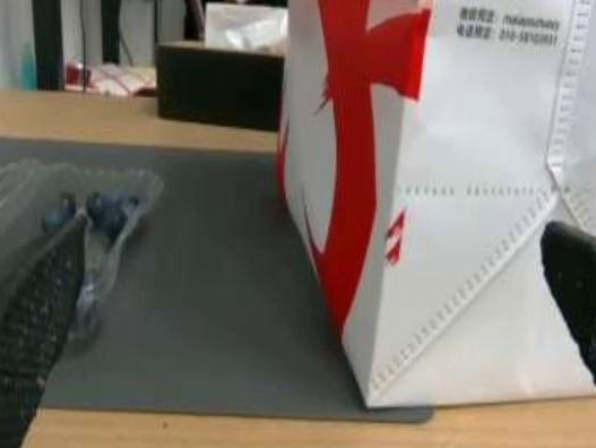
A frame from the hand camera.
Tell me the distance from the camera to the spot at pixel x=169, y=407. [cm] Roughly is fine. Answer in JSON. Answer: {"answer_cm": 30}
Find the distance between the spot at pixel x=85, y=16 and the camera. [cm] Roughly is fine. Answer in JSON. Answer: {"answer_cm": 131}
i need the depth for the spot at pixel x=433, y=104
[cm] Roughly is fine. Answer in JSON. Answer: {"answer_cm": 26}
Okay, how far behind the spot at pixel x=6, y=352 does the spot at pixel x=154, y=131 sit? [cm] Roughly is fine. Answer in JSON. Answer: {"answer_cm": 63}
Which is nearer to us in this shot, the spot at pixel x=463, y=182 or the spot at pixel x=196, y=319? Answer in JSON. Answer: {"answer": "spot at pixel x=463, y=182"}
